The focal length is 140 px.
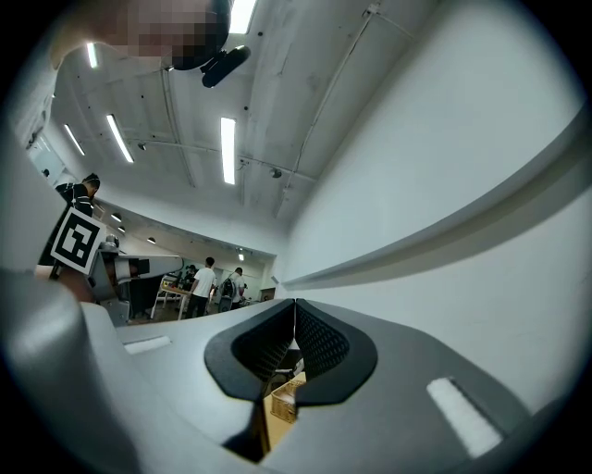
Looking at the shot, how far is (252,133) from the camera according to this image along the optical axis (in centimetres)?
174.9

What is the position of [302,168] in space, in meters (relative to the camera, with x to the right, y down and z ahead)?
(0.063, -1.026, 2.152)

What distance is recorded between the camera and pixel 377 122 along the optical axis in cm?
94.6

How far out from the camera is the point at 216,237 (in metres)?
2.891

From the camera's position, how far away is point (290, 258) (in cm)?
258.9

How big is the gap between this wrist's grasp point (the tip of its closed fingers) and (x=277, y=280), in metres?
3.036

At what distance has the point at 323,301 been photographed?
4.652 ft

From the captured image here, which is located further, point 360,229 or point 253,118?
point 253,118

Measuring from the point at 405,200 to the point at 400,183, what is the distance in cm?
11.8

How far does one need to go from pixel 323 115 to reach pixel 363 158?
0.853 meters

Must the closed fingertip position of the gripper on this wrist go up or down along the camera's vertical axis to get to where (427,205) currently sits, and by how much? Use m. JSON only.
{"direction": "up", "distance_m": 0.174}

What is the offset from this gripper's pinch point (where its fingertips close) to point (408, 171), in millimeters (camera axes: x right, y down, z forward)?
(613, -387, 515)

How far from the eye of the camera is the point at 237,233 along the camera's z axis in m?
3.101

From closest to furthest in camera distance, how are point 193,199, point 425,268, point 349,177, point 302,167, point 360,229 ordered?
point 425,268, point 360,229, point 349,177, point 302,167, point 193,199

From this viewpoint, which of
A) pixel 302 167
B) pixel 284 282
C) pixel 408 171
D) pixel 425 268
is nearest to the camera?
pixel 425 268

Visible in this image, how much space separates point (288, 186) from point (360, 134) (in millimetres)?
1537

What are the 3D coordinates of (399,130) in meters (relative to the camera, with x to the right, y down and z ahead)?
(0.686, -0.699, 0.705)

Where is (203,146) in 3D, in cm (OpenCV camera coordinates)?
(-186.1, -166.8, 216.4)

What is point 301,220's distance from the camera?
8.561ft

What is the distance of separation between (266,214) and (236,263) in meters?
2.763

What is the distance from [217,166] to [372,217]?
3.091m

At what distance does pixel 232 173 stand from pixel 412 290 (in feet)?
8.324

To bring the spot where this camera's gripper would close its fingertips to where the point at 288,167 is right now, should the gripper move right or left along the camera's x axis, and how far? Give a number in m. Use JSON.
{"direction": "left", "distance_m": 0.191}

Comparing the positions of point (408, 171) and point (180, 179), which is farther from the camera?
point (180, 179)

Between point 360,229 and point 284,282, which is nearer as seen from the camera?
point 360,229

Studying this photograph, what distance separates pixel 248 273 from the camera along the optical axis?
509.2 cm

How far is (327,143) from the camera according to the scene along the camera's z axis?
1.690 metres
